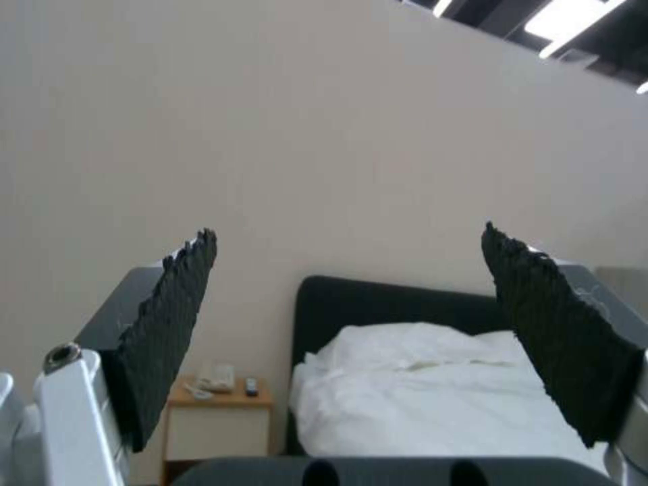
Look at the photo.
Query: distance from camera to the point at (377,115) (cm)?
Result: Estimated at 177.3 cm.
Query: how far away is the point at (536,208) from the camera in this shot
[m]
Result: About 2.067 m from the camera.
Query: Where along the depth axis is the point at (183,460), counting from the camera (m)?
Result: Somewhere near 1.164 m.
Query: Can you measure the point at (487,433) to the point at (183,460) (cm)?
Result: Somewhere around 100.1 cm.
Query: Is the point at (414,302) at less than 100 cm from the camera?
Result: No
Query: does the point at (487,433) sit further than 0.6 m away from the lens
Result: Yes
